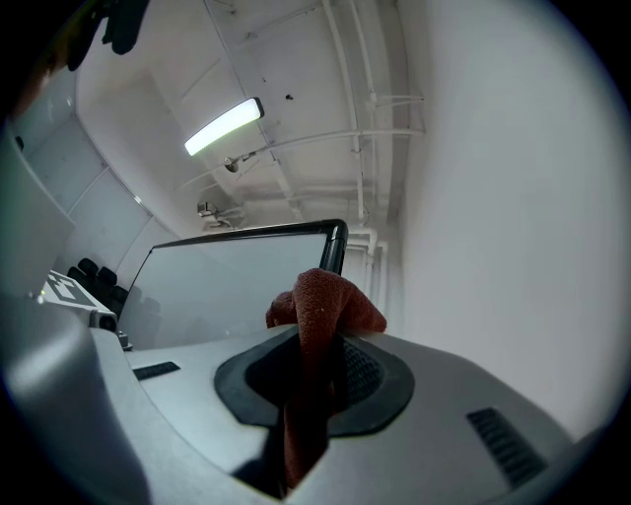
**Give an estimate of the distance between the surface at column 425, row 324 and the surface at column 342, row 187. (in meters)**
2.0

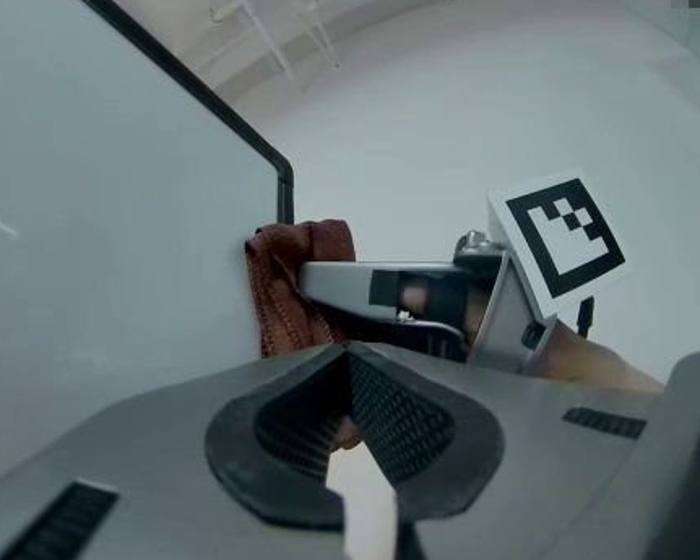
**Give an estimate of the distance between the surface at column 220, row 38 and the surface at column 502, row 117. (in meters)**
1.9

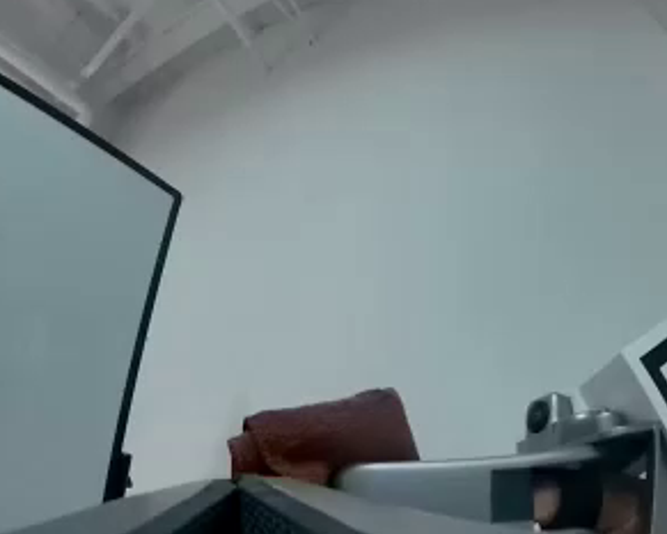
**Give an estimate of the distance between the surface at column 457, row 493 and the surface at column 383, row 108. (in meters)**
1.4

